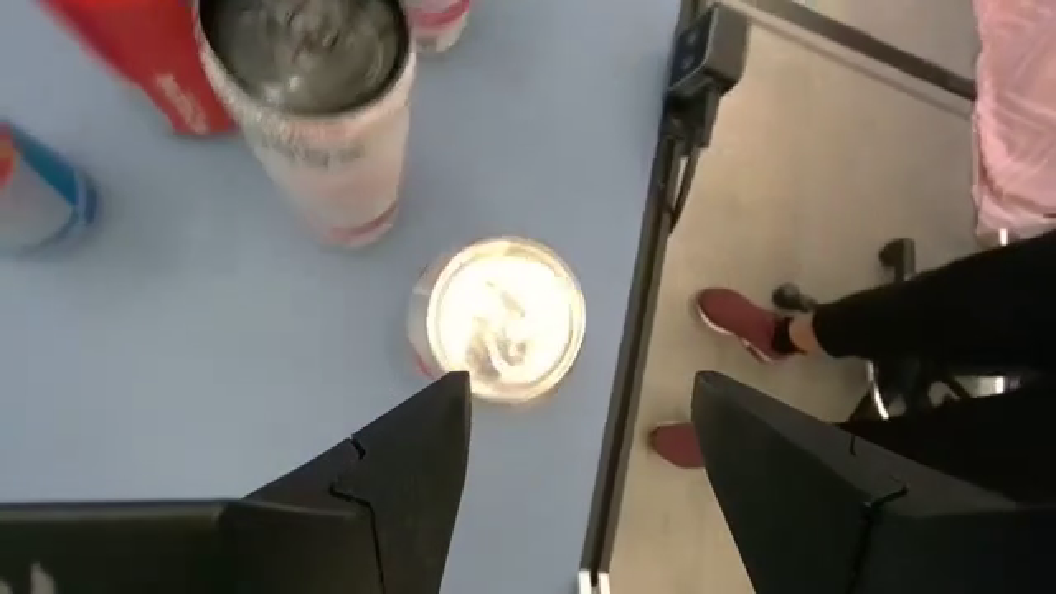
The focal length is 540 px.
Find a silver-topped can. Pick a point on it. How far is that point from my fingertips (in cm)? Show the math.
Where the fingertips would meet: pixel (582, 396), depth ~ 11.0 cm
Silver-topped can: pixel (500, 317), depth ~ 18.5 cm
Forward = object depth - fingertip depth = 18.5 - 11.0 = 7.5 cm
Right of the fingertips ~ -2.1 cm
Down from the fingertips ~ -1.4 cm
Total distance = sqrt(forward**2 + right**2 + down**2) = sqrt(7.5**2 + (-2.1)**2 + (-1.4)**2) = 7.9 cm
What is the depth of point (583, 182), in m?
0.33
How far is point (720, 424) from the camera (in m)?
0.09
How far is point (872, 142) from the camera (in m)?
1.49
